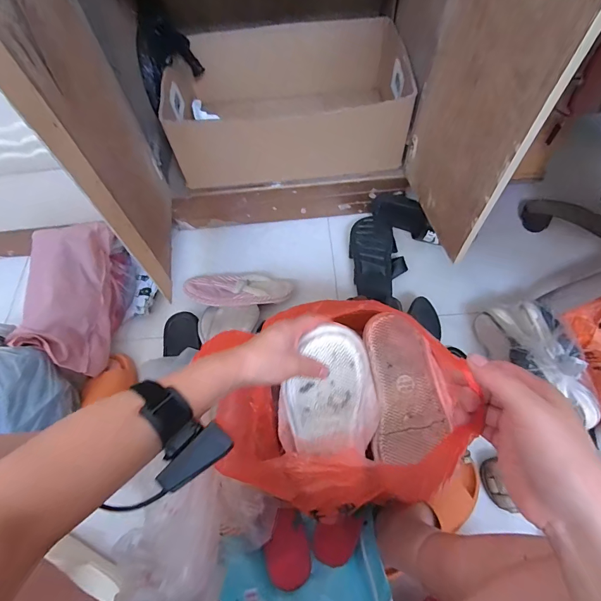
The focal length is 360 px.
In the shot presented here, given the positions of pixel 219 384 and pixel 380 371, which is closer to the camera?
pixel 219 384

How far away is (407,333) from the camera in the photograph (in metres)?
0.512

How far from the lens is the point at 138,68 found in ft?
2.416

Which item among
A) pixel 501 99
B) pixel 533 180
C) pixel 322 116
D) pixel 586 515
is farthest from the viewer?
pixel 533 180

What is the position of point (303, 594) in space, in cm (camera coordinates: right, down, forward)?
(0.4, 45.3, 55.1)

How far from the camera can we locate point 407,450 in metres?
0.480

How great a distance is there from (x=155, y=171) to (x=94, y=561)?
733mm

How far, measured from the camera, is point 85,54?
1.660ft

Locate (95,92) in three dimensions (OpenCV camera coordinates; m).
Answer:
(-0.300, -0.306, 0.525)

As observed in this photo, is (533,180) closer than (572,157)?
No

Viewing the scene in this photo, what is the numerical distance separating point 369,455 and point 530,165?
0.815 metres

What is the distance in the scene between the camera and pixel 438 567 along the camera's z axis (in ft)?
1.383

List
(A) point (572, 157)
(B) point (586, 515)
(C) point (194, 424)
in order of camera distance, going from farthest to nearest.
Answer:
(A) point (572, 157), (C) point (194, 424), (B) point (586, 515)

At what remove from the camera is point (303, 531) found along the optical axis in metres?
0.594

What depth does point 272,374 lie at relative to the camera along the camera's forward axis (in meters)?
0.391

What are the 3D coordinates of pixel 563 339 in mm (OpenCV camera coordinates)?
(486, 72, 662)

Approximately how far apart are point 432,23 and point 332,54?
35.3 cm

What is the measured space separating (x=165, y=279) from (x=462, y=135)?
22.33 inches

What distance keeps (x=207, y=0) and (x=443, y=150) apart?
664 millimetres

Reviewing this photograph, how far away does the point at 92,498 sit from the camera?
282 mm

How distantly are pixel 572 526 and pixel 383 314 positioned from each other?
34.3cm

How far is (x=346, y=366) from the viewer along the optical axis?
442mm

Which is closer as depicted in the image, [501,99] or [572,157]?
[501,99]
